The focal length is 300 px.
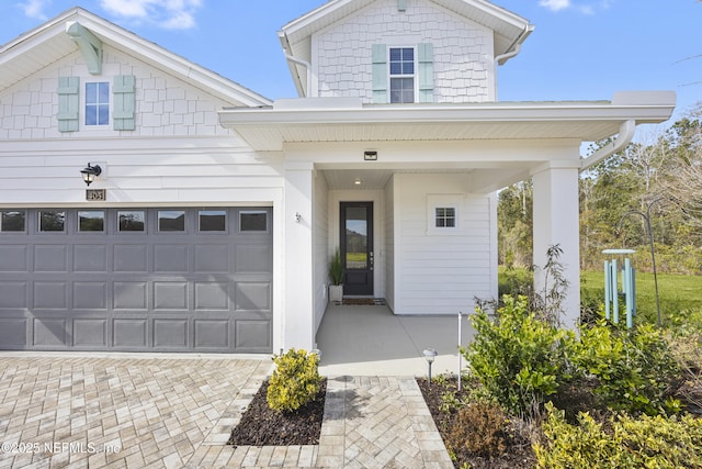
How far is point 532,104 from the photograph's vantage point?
3434 millimetres

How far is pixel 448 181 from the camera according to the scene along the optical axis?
6691 millimetres

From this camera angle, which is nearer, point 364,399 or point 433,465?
point 433,465

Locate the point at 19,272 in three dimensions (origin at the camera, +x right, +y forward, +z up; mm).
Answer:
(-5138, 4668, -594)

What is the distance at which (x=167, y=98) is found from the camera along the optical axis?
4496 millimetres

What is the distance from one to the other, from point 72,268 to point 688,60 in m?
7.71

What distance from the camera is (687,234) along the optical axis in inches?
248

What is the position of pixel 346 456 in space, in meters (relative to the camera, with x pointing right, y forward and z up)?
(-0.04, 2.43, -1.78)

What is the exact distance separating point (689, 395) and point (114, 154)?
757 centimetres

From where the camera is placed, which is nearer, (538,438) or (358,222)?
(538,438)

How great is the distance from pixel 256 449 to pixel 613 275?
13.8ft

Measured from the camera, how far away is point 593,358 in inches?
108

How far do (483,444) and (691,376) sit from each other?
2.20 m

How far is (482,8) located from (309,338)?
6.71 m

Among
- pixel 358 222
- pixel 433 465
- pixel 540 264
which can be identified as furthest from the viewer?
pixel 358 222

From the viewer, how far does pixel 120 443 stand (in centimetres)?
267

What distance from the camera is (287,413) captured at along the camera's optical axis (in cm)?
294

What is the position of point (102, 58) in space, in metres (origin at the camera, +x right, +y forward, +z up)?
(-3.71, 4.50, 2.62)

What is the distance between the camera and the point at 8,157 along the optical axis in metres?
4.52

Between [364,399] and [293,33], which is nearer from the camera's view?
[364,399]

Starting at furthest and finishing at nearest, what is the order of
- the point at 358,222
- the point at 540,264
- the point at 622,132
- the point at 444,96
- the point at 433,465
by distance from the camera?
the point at 358,222
the point at 444,96
the point at 540,264
the point at 622,132
the point at 433,465

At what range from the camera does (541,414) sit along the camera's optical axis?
271 cm

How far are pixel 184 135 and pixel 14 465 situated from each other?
12.8 feet
